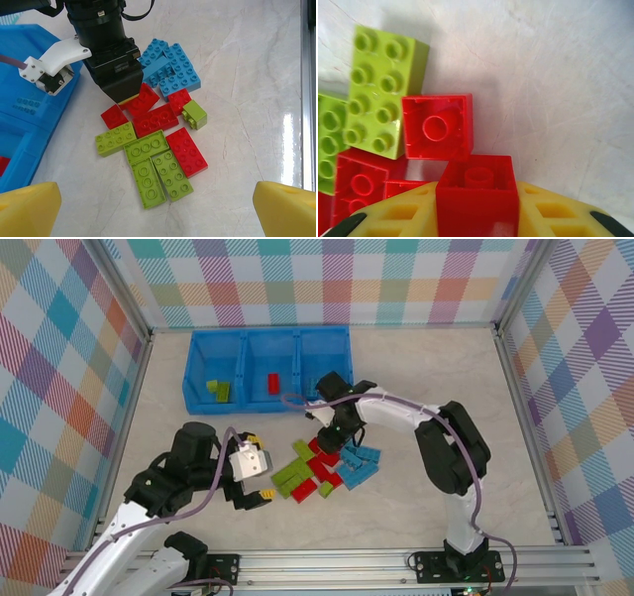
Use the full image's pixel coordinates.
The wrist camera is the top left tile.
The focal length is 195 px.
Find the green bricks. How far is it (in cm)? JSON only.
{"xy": [159, 170], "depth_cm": 27.1}
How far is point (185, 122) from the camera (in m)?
0.301
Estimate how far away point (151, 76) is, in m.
0.319
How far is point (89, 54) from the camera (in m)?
0.220
